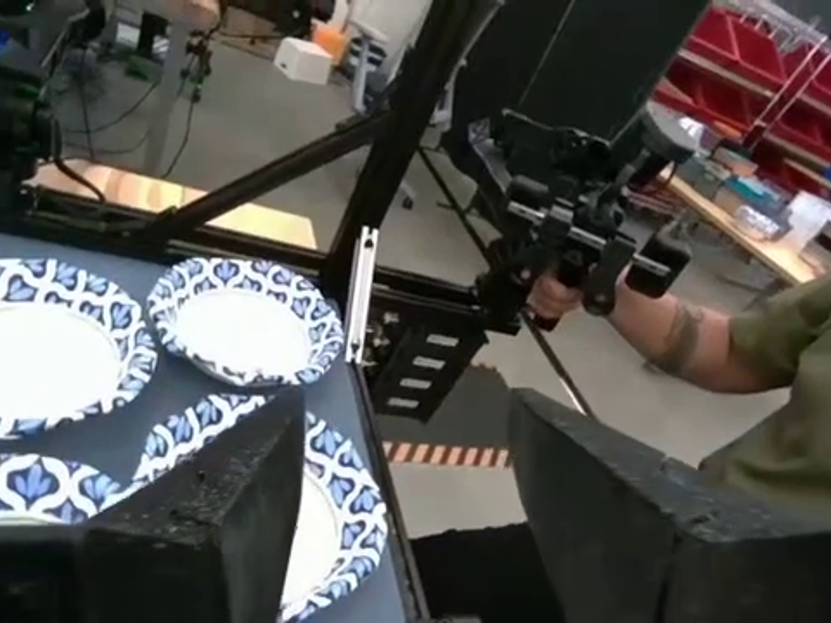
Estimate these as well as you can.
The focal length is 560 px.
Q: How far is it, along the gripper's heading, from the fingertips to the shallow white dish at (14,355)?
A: The shallow white dish at (14,355): 30.7 centimeters.
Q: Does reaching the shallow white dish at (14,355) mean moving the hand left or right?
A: That's left.
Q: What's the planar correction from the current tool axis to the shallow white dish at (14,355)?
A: You'd move 28.3 centimeters to the left and 12.5 centimeters down.
